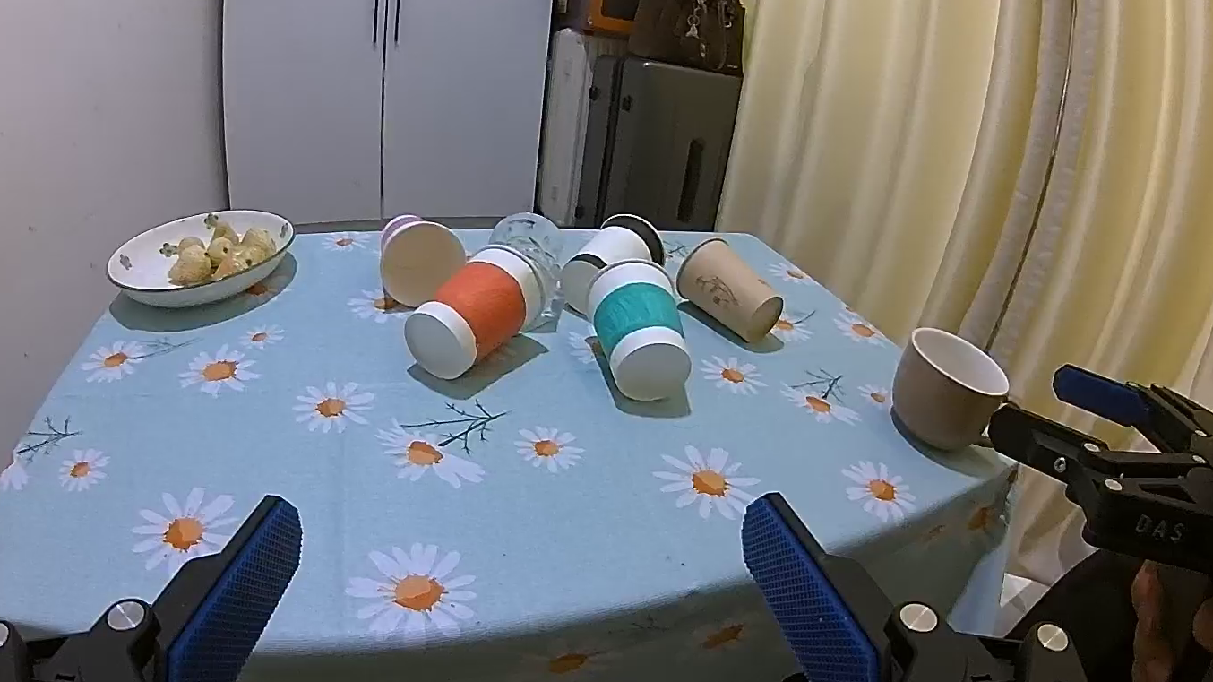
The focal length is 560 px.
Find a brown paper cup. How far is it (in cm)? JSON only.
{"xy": [729, 291], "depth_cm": 46.8}
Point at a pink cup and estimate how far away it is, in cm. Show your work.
Location: (420, 260)
Edge pixels: (383, 289), (442, 225)
Apparent span = √((442 - 383)² + (289 - 225)²) = 87 px
Actual span ≈ 7.4 cm
Distance from the camera = focal length × actual span / apparent span = 560 × 7.4 / 87 = 47.6 cm
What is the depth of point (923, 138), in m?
0.83
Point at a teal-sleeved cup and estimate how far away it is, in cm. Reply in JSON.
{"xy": [637, 329], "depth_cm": 37.3}
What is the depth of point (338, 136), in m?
1.55
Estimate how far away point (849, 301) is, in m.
1.12
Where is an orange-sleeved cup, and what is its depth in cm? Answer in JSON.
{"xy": [474, 318], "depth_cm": 37.3}
